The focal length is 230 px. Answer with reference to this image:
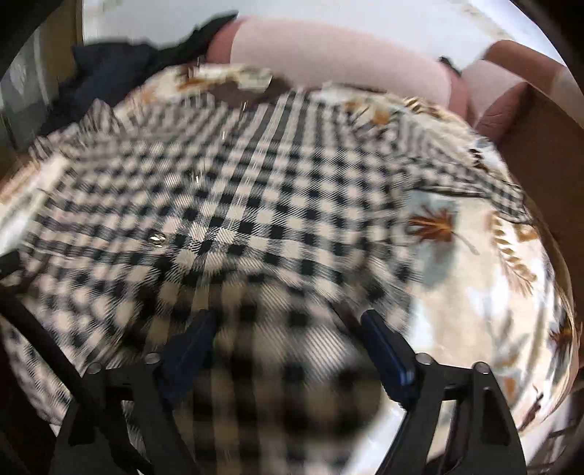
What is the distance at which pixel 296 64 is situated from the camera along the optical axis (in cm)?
43.8

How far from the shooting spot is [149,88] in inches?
14.64

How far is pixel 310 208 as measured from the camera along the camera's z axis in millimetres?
196

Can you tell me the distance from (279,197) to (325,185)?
5.1 centimetres

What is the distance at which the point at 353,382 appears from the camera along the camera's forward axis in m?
0.106

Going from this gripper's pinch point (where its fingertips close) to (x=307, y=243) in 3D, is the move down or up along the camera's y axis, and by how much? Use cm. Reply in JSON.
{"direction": "up", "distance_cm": 4.3}

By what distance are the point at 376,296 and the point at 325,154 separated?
172 mm

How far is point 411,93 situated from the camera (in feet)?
1.425

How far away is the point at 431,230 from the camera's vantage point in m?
0.212

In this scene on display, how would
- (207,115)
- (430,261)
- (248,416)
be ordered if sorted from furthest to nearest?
(207,115) → (430,261) → (248,416)

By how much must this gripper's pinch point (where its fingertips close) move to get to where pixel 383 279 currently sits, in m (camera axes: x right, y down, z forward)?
(0.074, -0.015, 0.038)

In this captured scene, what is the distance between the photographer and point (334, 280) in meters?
0.165

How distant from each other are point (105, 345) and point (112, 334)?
1.1cm

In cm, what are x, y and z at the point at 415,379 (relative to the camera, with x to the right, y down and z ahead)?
(4.7, 4.7, 6.4)

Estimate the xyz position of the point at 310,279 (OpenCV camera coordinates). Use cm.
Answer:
(1.6, 2.0, 16.3)

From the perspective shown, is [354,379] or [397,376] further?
[354,379]

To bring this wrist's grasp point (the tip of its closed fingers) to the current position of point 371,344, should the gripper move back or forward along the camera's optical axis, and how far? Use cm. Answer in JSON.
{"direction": "back", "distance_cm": 3.2}

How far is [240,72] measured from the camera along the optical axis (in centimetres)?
43.5

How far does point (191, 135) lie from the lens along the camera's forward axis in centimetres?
24.7

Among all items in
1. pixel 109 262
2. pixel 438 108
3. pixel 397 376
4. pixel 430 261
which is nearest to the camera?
pixel 397 376

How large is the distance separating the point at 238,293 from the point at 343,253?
8.9 centimetres

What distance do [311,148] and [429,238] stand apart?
0.169 m

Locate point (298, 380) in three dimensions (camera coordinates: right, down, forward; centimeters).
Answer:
(0.5, 6.9, 10.7)

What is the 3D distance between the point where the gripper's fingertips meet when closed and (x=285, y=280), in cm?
3.1

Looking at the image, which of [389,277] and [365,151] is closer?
[389,277]

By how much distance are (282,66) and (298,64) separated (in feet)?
0.143

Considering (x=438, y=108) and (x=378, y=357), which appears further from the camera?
(x=438, y=108)
